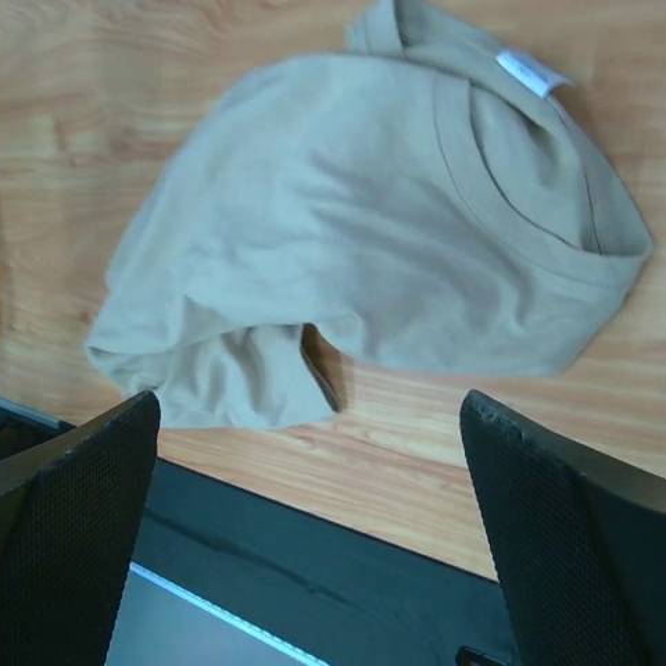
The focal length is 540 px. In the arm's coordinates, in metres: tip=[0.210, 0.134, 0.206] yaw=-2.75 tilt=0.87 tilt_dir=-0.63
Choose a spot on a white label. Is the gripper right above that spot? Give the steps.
White label: pixel (519, 63)
Where the gripper would land: (472, 328)
Gap right in the picture: about 0.018 m
Gap up in the picture: about 0.129 m
Picture right, in the arm's axes = (cos(yaw), sin(yaw)) = (cos(-2.75), sin(-2.75)) = (-0.924, -0.382)
Picture up, in the arm's axes = (-sin(yaw), cos(yaw)) = (0.382, -0.924)
Move = gap right * picture right + gap up * picture up = 0.018 * (-0.924, -0.382) + 0.129 * (0.382, -0.924) = (0.033, -0.126) m
Goal = tip + move = (0.210, 0.134) + (0.033, -0.126) = (0.243, 0.008) m
Length of the move = sqrt(0.033^2 + (-0.126)^2) = 0.130 m
Lined up (within 0.02 m)? 0.130 >= 0.02, so no
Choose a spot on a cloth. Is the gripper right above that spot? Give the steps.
Cloth: pixel (386, 194)
Where the gripper would land: (472, 328)
Gap right in the picture: about -0.041 m
Gap up in the picture: about 0.069 m
Picture right, in the arm's axes = (cos(yaw), sin(yaw)) = (cos(-2.75), sin(-2.75)) = (-0.924, -0.382)
Picture up, in the arm's axes = (-sin(yaw), cos(yaw)) = (0.382, -0.924)
Move = gap right * picture right + gap up * picture up = -0.041 * (-0.924, -0.382) + 0.069 * (0.382, -0.924) = (0.064, -0.048) m
Goal = tip + move = (0.210, 0.134) + (0.064, -0.048) = (0.274, 0.086) m
Length of the move = sqrt(0.064^2 + (-0.048)^2) = 0.080 m
Lined up (within 0.02 m)? 0.080 >= 0.02, so no
